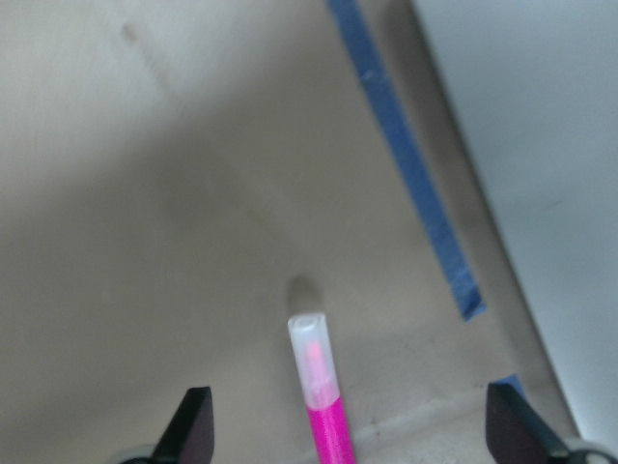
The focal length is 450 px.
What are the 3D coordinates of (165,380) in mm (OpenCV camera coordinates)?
(-68, 68, 204)

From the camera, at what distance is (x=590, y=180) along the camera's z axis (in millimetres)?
171

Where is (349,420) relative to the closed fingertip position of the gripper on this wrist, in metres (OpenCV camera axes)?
(0.005, 0.029, 0.046)

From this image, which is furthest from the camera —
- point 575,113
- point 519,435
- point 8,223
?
point 8,223

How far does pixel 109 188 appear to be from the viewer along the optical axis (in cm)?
18.4

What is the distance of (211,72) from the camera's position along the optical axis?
171 millimetres

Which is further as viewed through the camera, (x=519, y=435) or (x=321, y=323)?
(x=321, y=323)

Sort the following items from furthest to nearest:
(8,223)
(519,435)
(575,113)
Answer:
(8,223) > (575,113) > (519,435)

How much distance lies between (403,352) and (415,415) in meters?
0.03

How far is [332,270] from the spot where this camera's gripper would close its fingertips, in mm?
51

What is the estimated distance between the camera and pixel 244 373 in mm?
202

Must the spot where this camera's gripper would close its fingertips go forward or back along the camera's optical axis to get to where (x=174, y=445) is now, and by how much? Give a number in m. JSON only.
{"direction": "back", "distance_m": 0.049}

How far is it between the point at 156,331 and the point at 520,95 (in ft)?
0.58

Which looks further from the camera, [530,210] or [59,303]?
[59,303]

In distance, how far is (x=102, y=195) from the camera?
0.605 ft

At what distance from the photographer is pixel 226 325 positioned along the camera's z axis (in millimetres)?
197

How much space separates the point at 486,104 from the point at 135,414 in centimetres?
20.3

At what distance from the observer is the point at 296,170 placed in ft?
0.59

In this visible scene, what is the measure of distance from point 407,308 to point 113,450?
15.7 centimetres

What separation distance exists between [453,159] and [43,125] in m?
0.16

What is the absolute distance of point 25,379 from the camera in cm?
20.7

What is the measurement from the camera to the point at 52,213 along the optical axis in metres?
0.19

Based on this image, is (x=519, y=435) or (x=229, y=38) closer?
(x=519, y=435)

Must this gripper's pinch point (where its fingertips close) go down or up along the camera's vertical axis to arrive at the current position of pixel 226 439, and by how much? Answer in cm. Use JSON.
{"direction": "down", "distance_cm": 4.0}

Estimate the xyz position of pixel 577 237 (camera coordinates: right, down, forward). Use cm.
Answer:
(10.5, 0.2, 17.6)

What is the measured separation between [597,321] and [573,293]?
0.02 metres

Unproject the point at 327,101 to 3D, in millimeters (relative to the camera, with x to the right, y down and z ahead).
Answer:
(6, -50, 172)
